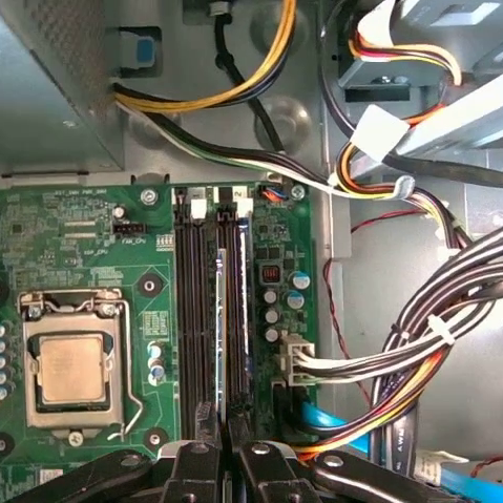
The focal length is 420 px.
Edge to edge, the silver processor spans 3.2 cm.
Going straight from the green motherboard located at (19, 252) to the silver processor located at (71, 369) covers 6.3 cm.
